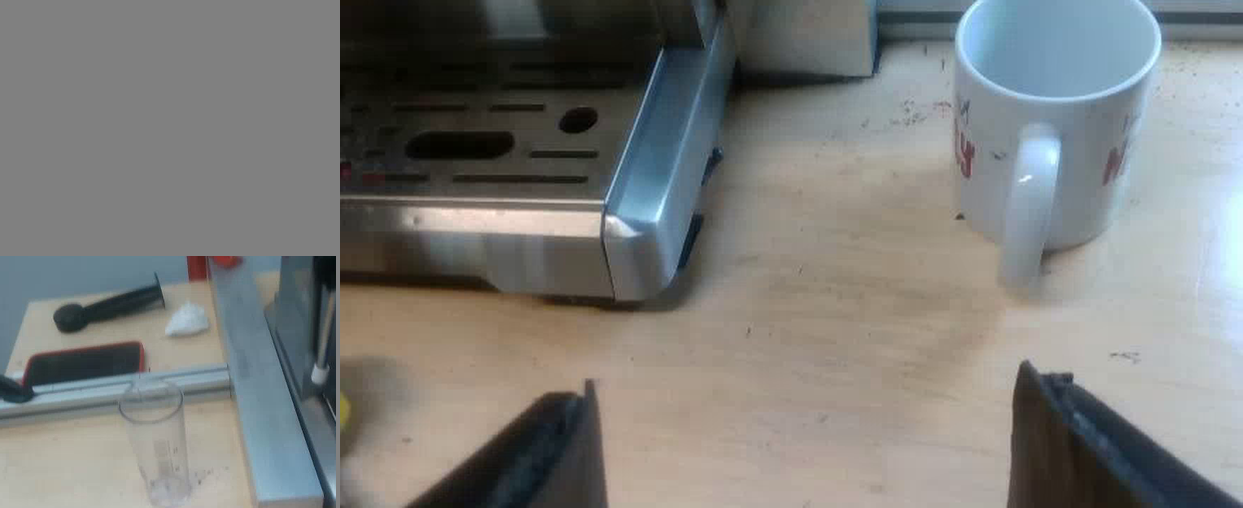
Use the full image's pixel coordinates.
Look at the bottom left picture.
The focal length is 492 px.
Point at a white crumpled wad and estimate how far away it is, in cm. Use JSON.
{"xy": [187, 318], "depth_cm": 64.6}
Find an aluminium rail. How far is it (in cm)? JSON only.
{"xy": [67, 395], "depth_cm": 55.0}
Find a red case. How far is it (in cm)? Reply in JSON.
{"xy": [84, 362], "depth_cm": 61.1}
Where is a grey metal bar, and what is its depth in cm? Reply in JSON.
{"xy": [263, 403], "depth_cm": 46.2}
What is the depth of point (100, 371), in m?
0.595
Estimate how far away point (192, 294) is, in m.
0.731
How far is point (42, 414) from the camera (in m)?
0.560
